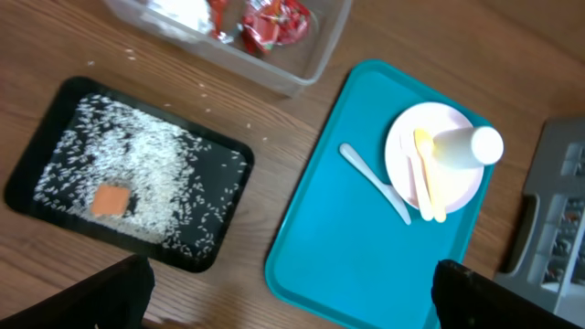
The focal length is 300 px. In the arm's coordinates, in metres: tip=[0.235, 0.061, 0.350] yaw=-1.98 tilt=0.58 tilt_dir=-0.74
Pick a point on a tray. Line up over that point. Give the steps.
Tray: pixel (56, 177)
Where the gripper would land: (241, 207)
Error right in the image ≈ -0.249 m
Error up in the image ≈ 0.038 m
Image right, in the arm's axes = (cos(yaw), sin(yaw)) = (cos(-1.98), sin(-1.98)) = (-0.398, -0.917)
Image up, in the arm's axes = (-sin(yaw), cos(yaw)) = (0.917, -0.398)
Move = error right · image right + error up · image up = -0.249 · (-0.398, -0.917) + 0.038 · (0.917, -0.398) = (0.134, 0.213) m
Goal = tip + move = (0.235, 0.061) + (0.134, 0.213) = (0.369, 0.274) m
Length of the move = √(0.134² + 0.213²) = 0.252 m
Lined up before the move (within 0.02 m)? 0.252 ≥ 0.02, so no
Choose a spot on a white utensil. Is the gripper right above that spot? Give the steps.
White utensil: pixel (348, 152)
Where the gripper would land: (241, 207)
Error right in the image ≈ 0.165 m
Error up in the image ≈ 0.088 m
Image right, in the arm's axes = (cos(yaw), sin(yaw)) = (cos(-1.98), sin(-1.98)) = (-0.398, -0.917)
Image up, in the arm's axes = (-sin(yaw), cos(yaw)) = (0.917, -0.398)
Move = error right · image right + error up · image up = 0.165 · (-0.398, -0.917) + 0.088 · (0.917, -0.398) = (0.015, -0.186) m
Goal = tip + move = (0.235, 0.061) + (0.015, -0.186) = (0.250, -0.125) m
Length of the move = √(0.015² + (-0.186)²) = 0.187 m
Lined up (within 0.02 m)? 0.187 ≥ 0.02, so no
